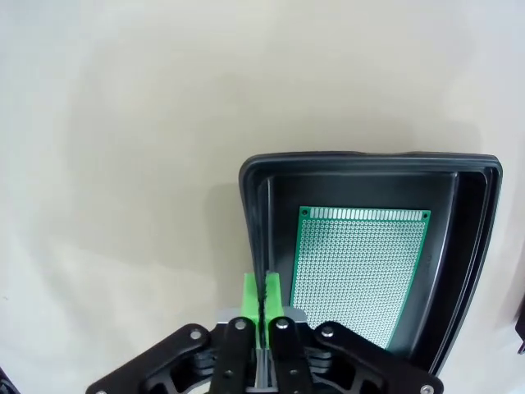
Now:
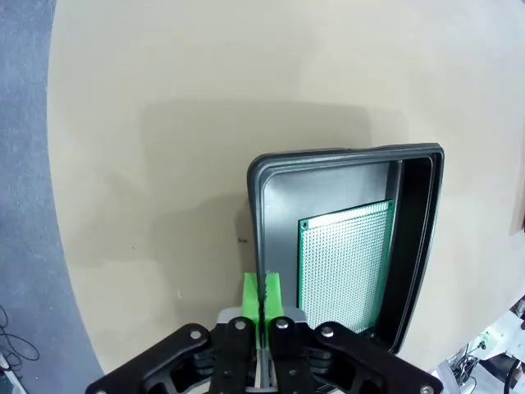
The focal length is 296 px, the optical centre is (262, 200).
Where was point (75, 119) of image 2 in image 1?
out of view
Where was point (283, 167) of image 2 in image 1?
moved
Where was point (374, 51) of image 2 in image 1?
[38, 134]
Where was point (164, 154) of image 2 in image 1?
out of view
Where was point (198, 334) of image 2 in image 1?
on the gripper
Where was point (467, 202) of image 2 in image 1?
hidden
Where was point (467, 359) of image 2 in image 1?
out of view
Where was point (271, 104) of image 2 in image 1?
out of view
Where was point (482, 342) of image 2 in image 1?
out of view
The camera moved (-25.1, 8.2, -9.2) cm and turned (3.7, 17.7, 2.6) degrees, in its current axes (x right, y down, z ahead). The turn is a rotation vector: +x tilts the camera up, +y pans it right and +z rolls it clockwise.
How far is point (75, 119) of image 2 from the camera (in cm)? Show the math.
Same point in image 1: out of view, so can't triangulate
Depth by eye ≈ 13.4 cm
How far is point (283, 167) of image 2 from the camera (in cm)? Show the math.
Same point in image 1: it moved, so can't triangulate
Depth by eye ≈ 11.8 cm
